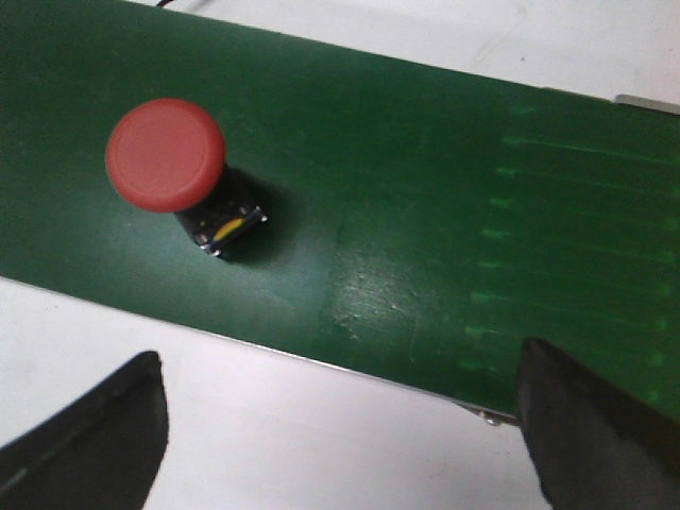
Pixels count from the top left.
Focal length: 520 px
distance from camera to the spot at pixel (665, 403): 20.9 cm
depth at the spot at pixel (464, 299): 22.3 cm
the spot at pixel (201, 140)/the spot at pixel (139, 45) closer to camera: the spot at pixel (201, 140)
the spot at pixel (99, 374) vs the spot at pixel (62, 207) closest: the spot at pixel (62, 207)
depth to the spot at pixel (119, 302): 23.0 cm
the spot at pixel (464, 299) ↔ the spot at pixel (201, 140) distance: 12.6 cm
